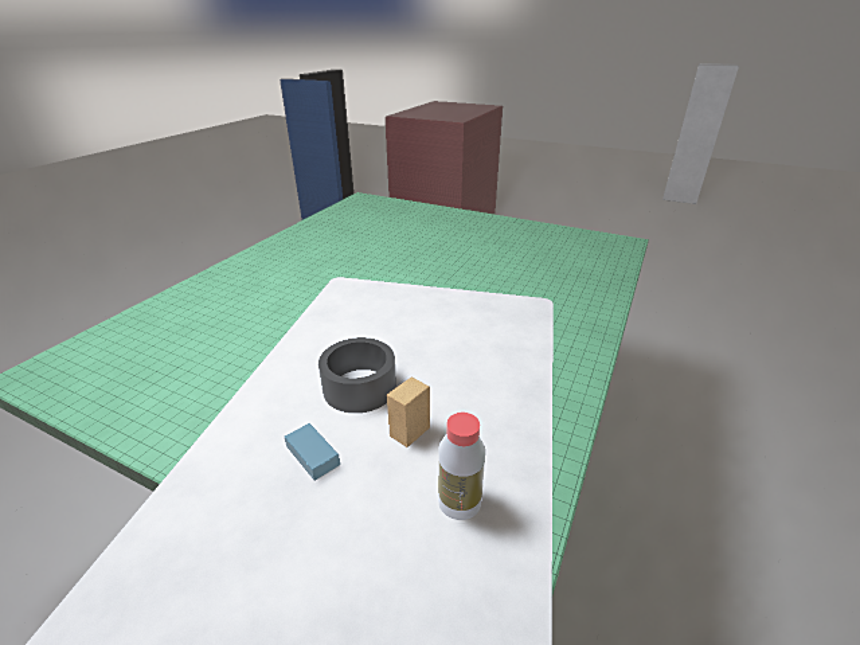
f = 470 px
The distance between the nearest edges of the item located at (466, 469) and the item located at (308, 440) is 11.5 centimeters.
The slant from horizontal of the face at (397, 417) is 90 deg.
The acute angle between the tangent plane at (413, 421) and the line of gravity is 0 deg.
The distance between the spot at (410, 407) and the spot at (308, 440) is 12.2 centimeters.
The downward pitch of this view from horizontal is 33 deg.
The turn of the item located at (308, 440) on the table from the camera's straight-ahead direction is 41 deg.
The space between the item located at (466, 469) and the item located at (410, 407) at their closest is 6.9 centimeters.
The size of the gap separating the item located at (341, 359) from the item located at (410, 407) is 4.3 centimeters.
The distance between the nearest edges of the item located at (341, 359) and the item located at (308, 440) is 4.6 centimeters.
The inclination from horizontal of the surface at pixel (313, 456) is 1 deg.
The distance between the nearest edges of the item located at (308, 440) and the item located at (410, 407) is 6.6 centimeters.
